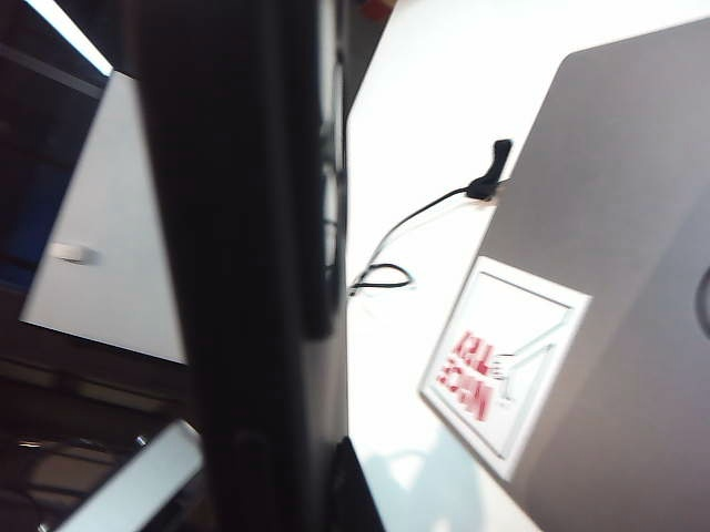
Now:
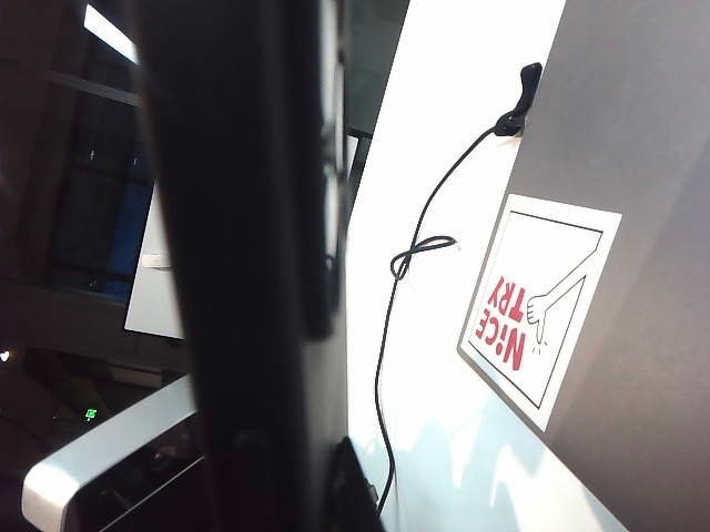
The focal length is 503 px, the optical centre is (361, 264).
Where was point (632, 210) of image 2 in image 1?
[599, 295]
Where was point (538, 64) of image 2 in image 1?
[511, 141]
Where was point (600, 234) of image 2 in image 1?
[569, 310]
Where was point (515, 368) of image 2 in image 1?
[478, 418]
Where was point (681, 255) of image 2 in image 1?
[642, 343]
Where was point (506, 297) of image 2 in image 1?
[471, 350]
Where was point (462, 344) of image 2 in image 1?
[422, 387]
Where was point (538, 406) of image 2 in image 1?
[503, 458]
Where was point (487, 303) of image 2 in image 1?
[451, 352]
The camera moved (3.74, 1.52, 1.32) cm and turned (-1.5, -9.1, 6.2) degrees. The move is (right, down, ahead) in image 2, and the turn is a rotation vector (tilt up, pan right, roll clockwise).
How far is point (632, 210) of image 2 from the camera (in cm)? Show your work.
Same point in image 1: (599, 295)
Lens distortion: small
With the camera's turn undone = (599, 295) rotated by (1.5, 9.1, -6.2) degrees = (707, 251)
Shift in x = 707 - 632 = 75 px
Pixels from centre = 707 - 361 = 346 px
Depth = (focal length · move right - pixels from centre · move ahead) / shift = (503 · 3.74 - 346 · 1.32) / 75 = (1881.22 - 456.72) / 75 = 1424.5 / 75 = 19.0 cm
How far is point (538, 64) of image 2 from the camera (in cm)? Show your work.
Same point in image 1: (511, 141)
Lens distortion: small
With the camera's turn undone = (511, 141) rotated by (1.5, 9.1, -6.2) degrees = (588, 98)
Shift in x = 588 - 538 = 50 px
Pixels from centre = 588 - 361 = 227 px
Depth = (focal length · move right - pixels from centre · move ahead) / shift = (503 · 3.74 - 227 · 1.32) / 50 = (1881.22 - 299.64) / 50 = 1581.58 / 50 = 31.6 cm
